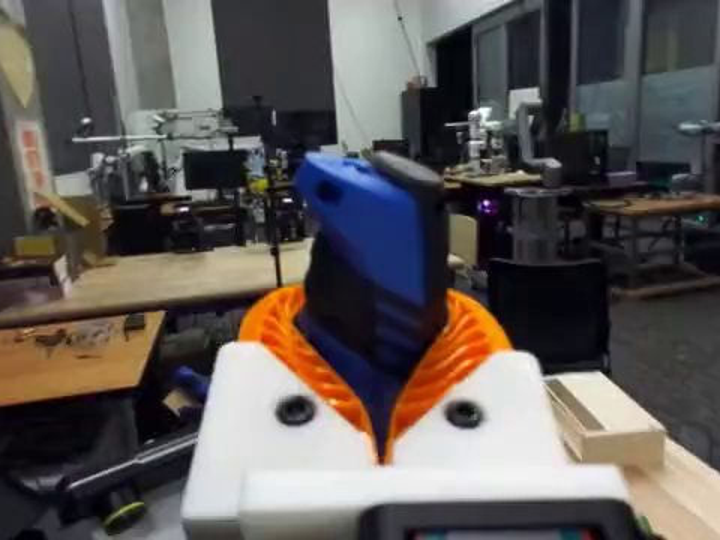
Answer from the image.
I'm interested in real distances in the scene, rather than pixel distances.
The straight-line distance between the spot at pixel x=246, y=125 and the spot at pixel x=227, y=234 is 8 ft.
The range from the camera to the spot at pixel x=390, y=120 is 24 ft.
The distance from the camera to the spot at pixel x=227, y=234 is 13 ft.
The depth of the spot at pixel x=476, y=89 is 24 ft.
